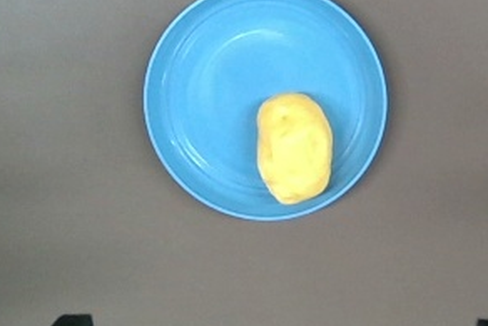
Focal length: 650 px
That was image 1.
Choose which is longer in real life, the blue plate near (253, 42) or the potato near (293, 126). blue plate
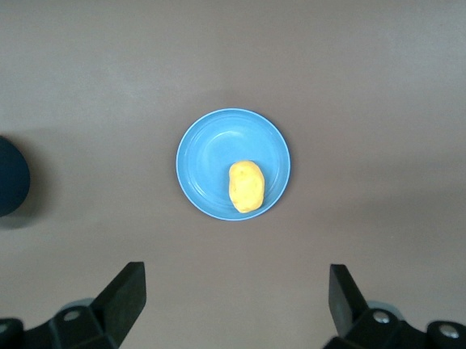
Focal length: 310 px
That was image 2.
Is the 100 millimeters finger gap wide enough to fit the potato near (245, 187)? yes
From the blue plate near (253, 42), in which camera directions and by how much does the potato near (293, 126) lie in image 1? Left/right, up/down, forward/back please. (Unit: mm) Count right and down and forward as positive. +35, +68, -29
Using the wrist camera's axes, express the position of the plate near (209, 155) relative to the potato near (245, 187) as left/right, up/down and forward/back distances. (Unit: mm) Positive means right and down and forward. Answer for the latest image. -66, -54, +38
